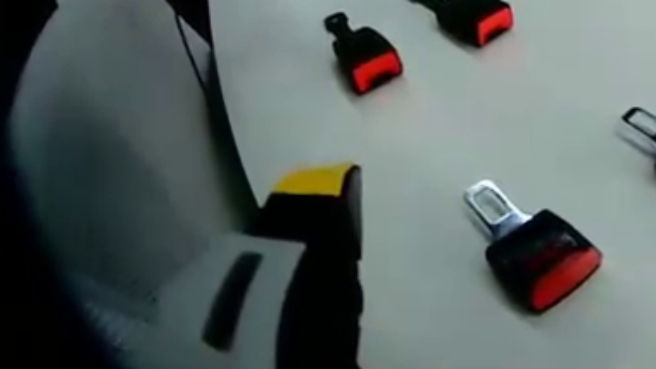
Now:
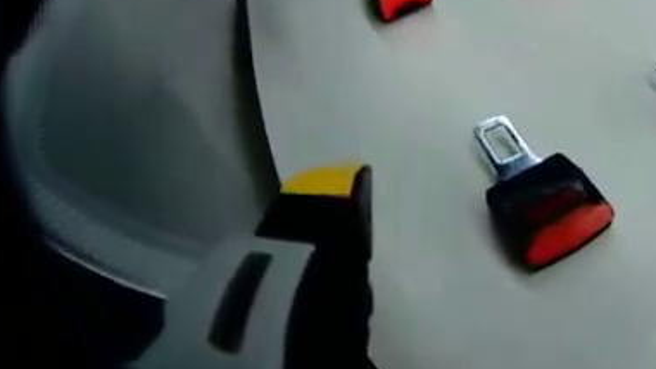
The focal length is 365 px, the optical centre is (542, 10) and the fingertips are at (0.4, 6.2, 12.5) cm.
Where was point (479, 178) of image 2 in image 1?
[475, 239]
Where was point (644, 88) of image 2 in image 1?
[612, 141]
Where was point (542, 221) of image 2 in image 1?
[539, 270]
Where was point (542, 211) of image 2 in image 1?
[538, 261]
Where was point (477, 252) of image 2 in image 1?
[484, 303]
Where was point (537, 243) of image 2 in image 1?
[538, 290]
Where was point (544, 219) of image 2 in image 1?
[540, 268]
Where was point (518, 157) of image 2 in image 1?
[508, 217]
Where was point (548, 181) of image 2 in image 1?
[539, 235]
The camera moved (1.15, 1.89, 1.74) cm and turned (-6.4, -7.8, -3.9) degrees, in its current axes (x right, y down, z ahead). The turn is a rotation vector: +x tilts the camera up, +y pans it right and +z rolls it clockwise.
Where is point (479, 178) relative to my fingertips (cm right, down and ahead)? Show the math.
Match in image 1: (475, 239)
Lens distortion: too large to triangulate
Depth by eye ≈ 18.5 cm
Right of the camera ≈ -3.5 cm
Down from the camera ≈ 9.3 cm
Offset = (right, down, depth) - fingertips = (-3.5, 9.3, 18.5) - (0.4, 6.2, 12.5) = (-3.9, 3.1, 6.0) cm
Between the fingers? no
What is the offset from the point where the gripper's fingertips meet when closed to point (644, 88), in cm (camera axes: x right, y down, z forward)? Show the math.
Match in image 1: (612, 141)
Lens distortion: too large to triangulate
Depth by eye ≈ 23.3 cm
Right of the camera ≈ 6.8 cm
Down from the camera ≈ 5.2 cm
Offset = (right, down, depth) - fingertips = (6.8, 5.2, 23.3) - (0.4, 6.2, 12.5) = (6.4, -1.0, 10.8) cm
Between the fingers? no
